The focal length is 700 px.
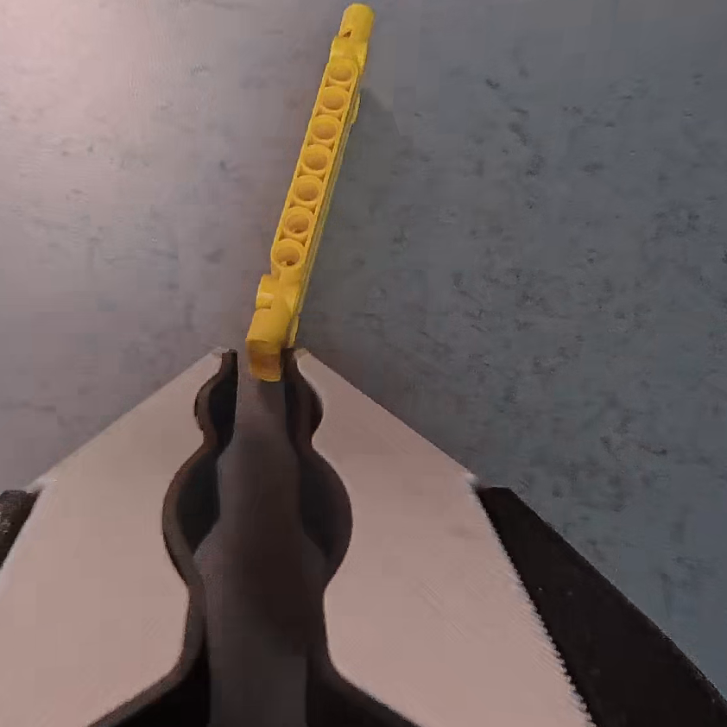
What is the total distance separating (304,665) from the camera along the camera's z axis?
0.139m

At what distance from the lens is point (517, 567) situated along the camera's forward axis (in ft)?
0.281

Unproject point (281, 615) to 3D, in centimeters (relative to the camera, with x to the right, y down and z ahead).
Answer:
(-1.8, 5.4, 14.2)

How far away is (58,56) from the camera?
0.189 metres

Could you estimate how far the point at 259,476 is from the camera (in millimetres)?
153

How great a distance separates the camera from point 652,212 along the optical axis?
191 millimetres

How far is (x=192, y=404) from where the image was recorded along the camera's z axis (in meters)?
0.112

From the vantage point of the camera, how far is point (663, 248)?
7.38 inches

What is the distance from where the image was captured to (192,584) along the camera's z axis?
0.078m

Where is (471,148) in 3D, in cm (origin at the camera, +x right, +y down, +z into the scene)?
(2.6, -5.4, 19.2)

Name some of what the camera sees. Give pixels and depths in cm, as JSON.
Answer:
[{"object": "yellow beam", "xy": [319, 176], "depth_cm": 16.3}, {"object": "table", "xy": [700, 319], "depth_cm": 18.1}]
